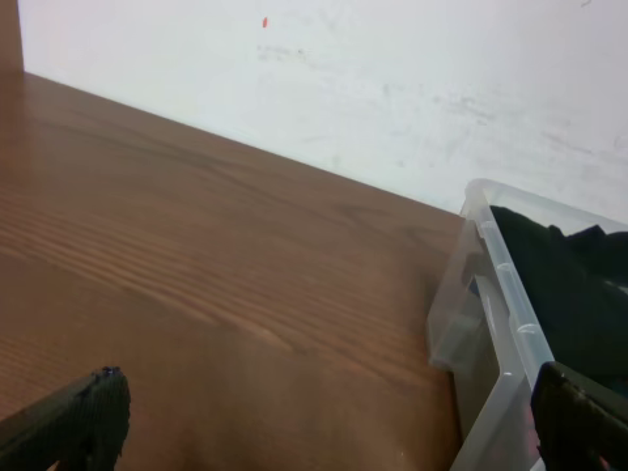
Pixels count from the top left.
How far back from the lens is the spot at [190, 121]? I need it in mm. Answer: Looks like 627 millimetres.
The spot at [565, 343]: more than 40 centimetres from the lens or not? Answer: No
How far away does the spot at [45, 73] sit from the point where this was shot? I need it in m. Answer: The depth is 0.637 metres.
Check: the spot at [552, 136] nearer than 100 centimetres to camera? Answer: Yes
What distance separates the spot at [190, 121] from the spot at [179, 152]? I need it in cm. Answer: Just about 10.0 centimetres.
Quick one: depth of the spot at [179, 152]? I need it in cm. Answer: Estimated at 54.8 centimetres.
